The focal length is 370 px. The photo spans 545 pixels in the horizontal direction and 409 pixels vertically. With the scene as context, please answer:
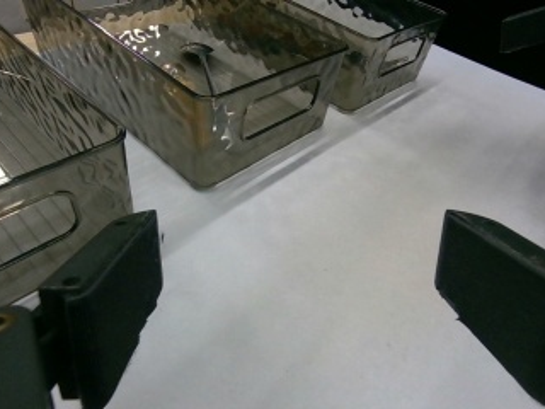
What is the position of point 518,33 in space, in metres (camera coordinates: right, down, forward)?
(0.186, -0.129, 0.278)

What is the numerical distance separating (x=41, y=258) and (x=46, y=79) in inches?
4.39

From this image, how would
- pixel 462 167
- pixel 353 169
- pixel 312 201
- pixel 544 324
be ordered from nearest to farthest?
pixel 544 324 < pixel 312 201 < pixel 353 169 < pixel 462 167

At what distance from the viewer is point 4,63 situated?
27.2 centimetres

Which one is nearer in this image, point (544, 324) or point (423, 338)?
point (544, 324)

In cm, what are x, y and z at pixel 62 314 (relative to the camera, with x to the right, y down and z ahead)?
(-3.6, 1.9, 6.3)

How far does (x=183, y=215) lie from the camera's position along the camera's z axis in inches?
9.80

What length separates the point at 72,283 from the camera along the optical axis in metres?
0.065

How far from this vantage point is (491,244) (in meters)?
0.076

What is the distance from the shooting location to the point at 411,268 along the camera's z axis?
0.808 feet

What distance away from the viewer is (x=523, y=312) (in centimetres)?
6.9

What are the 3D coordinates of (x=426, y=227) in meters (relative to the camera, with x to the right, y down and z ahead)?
(0.115, 0.017, 0.276)

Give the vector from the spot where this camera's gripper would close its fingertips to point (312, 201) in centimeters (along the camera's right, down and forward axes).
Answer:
(2.1, -1.0, 16.4)

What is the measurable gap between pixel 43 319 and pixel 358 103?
351 millimetres

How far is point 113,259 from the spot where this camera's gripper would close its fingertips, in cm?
5.8

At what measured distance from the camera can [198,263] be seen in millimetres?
225

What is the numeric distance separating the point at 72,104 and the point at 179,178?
0.283ft

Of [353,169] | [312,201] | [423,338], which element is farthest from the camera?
[353,169]

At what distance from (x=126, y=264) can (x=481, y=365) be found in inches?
8.27

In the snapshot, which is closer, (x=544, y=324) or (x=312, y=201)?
(x=544, y=324)

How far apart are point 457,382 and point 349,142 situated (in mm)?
210

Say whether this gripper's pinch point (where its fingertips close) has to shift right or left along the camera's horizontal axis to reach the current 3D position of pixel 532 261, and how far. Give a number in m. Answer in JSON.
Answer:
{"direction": "right", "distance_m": 0.039}

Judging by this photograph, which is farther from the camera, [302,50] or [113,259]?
[302,50]

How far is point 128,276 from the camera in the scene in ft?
0.256

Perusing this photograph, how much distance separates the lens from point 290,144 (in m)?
0.321

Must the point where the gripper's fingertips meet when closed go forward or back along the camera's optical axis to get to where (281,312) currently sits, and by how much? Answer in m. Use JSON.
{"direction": "forward", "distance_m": 0.097}

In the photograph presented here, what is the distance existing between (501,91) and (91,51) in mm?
469
